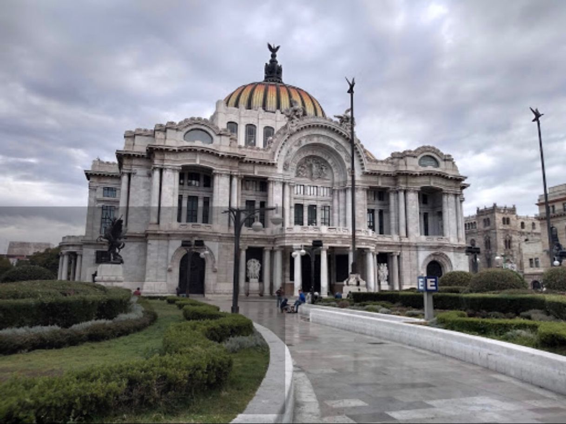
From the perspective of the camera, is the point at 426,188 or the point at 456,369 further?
the point at 426,188

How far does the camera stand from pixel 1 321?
11641mm

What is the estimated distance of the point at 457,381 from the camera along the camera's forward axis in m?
9.02

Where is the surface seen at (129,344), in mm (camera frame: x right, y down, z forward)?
(-4311, 3742, 11984)

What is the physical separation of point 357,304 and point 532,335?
1517 cm

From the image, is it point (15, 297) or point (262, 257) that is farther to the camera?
point (262, 257)

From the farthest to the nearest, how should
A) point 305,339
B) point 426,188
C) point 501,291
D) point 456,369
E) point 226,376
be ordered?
point 426,188 → point 501,291 → point 305,339 → point 456,369 → point 226,376

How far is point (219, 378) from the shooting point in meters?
6.86

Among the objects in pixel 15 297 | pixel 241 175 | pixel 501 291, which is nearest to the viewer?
pixel 15 297

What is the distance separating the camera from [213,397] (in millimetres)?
6414

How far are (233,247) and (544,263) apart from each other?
55777 mm

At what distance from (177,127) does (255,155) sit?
30.1 ft

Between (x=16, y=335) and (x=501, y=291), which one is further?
(x=501, y=291)

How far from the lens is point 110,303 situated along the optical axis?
15.4 metres

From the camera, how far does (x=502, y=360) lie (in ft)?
32.4

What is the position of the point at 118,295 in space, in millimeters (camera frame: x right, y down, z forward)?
(-6259, 3178, 16172)

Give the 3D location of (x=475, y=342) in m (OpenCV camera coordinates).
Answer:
(4.91, 3.33, 10.84)

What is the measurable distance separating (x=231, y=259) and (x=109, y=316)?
29.0 meters

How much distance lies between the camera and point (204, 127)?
45.9 m

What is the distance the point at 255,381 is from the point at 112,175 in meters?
51.3

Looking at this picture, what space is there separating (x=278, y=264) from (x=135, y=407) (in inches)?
1566

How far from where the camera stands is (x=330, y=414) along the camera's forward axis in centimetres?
678

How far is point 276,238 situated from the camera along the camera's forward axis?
1793 inches
